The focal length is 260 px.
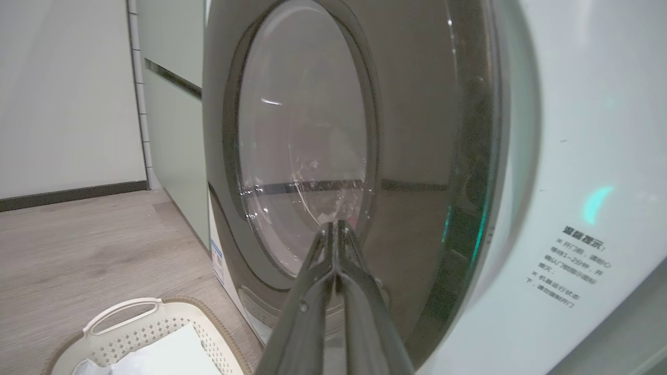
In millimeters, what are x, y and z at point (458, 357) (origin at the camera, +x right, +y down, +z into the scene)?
(112, 152, 224)

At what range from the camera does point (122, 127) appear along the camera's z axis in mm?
938

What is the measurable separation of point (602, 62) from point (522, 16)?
5.1 cm

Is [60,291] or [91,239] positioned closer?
[60,291]

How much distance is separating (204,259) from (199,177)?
0.32 m

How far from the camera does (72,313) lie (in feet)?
1.82

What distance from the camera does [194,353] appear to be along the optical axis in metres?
0.49

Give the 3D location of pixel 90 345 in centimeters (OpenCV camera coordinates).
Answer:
(-39.7, 25.8, 39.1)

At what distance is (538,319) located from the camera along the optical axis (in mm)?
174

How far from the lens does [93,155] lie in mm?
915

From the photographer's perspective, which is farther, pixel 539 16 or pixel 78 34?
pixel 78 34

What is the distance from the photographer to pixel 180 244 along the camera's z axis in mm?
838

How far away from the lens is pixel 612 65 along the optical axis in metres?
0.13

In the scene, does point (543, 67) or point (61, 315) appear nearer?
point (543, 67)

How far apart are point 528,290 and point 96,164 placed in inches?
51.11

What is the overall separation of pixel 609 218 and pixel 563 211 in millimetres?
22

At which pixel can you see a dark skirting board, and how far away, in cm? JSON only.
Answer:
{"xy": [68, 195], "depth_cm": 91.3}

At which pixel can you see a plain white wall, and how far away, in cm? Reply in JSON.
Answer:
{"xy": [63, 94], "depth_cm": 77.3}

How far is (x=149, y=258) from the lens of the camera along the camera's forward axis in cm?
75.7
